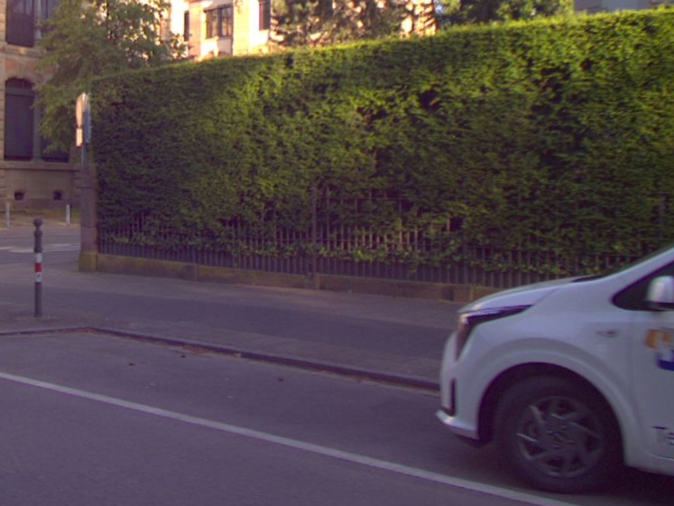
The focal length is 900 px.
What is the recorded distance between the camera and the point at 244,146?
12.8m

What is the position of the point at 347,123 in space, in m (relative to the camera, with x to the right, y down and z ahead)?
(0.13, -1.66, 12.08)

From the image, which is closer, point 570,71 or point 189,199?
point 570,71

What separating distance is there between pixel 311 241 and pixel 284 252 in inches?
15.9

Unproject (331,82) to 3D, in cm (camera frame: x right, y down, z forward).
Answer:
(-8, -222, 1221)

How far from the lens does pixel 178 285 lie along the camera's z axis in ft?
35.7

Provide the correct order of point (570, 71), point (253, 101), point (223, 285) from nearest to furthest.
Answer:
point (223, 285)
point (570, 71)
point (253, 101)

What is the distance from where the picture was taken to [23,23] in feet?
120

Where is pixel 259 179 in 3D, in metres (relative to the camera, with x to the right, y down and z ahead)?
(-1.09, -1.00, 12.76)

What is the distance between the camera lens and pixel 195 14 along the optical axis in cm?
6893

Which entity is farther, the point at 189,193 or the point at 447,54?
the point at 189,193

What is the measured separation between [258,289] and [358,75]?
3.24m

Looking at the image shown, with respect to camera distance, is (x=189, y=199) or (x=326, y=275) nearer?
(x=326, y=275)

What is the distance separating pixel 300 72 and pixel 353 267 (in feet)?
8.81

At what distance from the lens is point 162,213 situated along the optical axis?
13.9 metres

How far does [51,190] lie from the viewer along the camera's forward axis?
1512 inches

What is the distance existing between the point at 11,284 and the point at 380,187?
487 cm

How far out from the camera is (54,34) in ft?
115

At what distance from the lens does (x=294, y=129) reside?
40.9ft

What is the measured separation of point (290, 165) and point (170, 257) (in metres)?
2.56

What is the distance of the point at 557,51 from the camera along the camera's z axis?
1082 centimetres

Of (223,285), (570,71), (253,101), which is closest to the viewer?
(223,285)

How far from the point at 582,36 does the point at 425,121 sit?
6.72 ft
